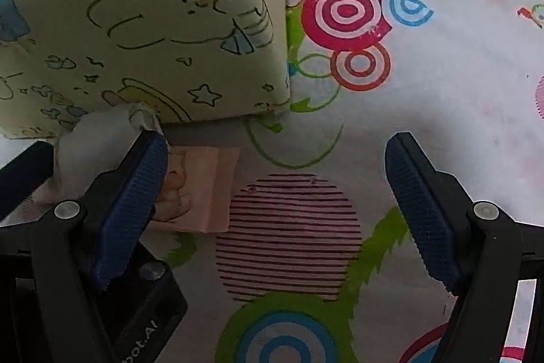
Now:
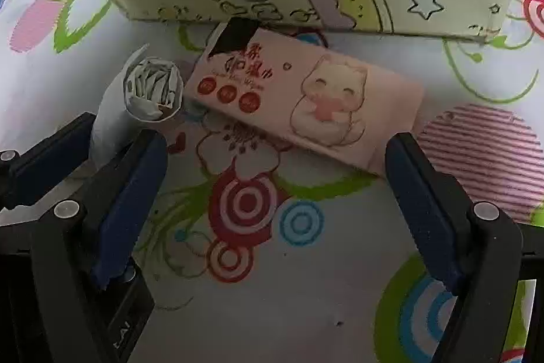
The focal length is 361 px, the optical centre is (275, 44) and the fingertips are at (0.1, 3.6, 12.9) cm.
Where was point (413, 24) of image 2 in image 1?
[205, 112]
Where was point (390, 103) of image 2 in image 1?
[208, 175]
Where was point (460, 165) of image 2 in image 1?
[266, 231]
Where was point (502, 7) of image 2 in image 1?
[276, 82]
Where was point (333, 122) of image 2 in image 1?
[166, 200]
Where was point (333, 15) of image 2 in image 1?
[139, 115]
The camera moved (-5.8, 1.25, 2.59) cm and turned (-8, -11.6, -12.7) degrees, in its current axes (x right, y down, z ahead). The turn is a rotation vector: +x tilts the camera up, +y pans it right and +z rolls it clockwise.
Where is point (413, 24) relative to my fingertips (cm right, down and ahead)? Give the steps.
In image 1: (205, 112)
Lens distortion: small
Corrected for the turn = (205, 112) rotated by (8, 11.6, 12.7) degrees = (272, 52)
Parallax in x = 272 - 413 = -141 px
Pixels from centre = 272 - 275 = -3 px
Depth = (focal length * move right - pixels from centre * move ahead) / parallax = (361 * (-5.8) - (-3) * 2.59) / (-141) = (-2093.8 - (-7.77)) / (-141) = -2086.03 / (-141) = 14.8 cm
Right of the camera ~ 6.0 cm
Down from the camera ~ -0.8 cm
Offset = (right, down, depth) - fingertips = (6.0, -0.8, 14.8) - (0.1, 3.6, 12.9) = (5.9, -4.4, 1.9) cm
Would closing now pinch that exact spot? no
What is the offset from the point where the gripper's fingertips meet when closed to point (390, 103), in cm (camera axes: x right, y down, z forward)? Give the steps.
In image 1: (208, 175)
Lens distortion: too large to triangulate
Depth ~ 12.7 cm
Right of the camera ~ 4.3 cm
Down from the camera ~ 2.2 cm
Offset = (right, down, depth) - fingertips = (4.3, 2.2, 12.7) - (0.1, 3.6, 12.9) = (4.2, -1.4, -0.2) cm
Would closing now pinch that exact spot? maybe
